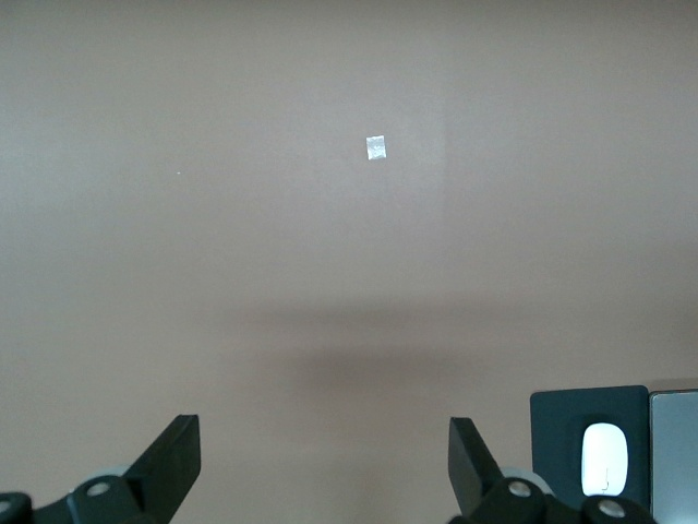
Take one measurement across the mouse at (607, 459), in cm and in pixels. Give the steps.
True span ≈ 6.0 cm
Edges: (581, 459), (627, 459)
Span in the image = 627 - 581 = 46 px
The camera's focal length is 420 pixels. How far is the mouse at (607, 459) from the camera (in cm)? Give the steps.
Depth = focal length * true span / span in the image = 420 * 6.0 / 46 = 54.8 cm
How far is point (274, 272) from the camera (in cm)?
59.9
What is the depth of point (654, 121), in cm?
53.8
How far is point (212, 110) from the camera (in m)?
0.574
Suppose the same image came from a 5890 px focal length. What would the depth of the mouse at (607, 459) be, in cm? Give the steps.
Depth = focal length * true span / span in the image = 5890 * 6.0 / 46 = 768.3 cm
